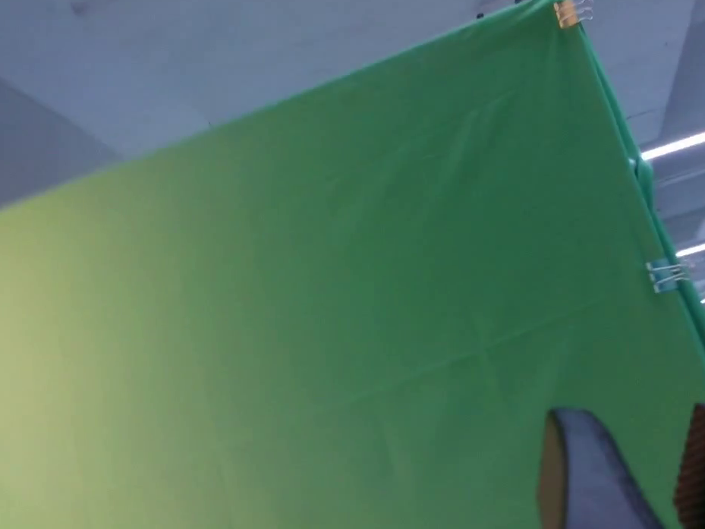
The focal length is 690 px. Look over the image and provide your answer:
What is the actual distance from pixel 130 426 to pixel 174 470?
3.51 inches

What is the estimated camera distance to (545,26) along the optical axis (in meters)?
0.873

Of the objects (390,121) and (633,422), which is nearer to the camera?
(633,422)

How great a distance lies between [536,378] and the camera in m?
0.734

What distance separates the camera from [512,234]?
801 millimetres

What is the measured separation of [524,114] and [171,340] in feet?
1.753

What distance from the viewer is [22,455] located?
3.097 ft

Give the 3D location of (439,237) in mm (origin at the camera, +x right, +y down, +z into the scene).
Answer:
(104, -32, 824)

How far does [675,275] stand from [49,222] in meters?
0.849

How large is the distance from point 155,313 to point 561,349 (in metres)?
0.525

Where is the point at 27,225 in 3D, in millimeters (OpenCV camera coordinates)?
(-478, -57, 1049)

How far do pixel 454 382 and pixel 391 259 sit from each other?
0.170 metres

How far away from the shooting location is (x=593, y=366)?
0.720 m

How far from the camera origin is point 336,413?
794 mm

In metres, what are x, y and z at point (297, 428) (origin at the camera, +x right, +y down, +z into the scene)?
(-0.064, 0.192, 0.805)

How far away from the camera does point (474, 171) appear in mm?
835

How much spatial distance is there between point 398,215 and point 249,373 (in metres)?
0.267

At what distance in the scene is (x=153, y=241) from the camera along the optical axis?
0.964 meters

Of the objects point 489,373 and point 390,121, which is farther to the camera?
point 390,121

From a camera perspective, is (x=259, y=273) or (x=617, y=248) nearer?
(x=617, y=248)

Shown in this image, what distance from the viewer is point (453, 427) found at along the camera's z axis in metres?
0.744
